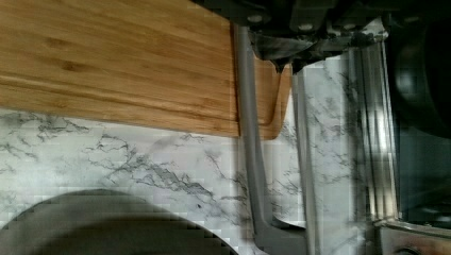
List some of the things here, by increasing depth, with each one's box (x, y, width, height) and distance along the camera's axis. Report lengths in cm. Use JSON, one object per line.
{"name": "dark round pan", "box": [0, 190, 236, 65], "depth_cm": 15.5}
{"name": "wooden cutting board", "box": [0, 0, 290, 139], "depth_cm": 28.7}
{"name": "dark round pan", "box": [388, 19, 63, 119], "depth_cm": 36.4}
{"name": "stainless steel stove", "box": [350, 44, 101, 211], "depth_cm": 43.3}

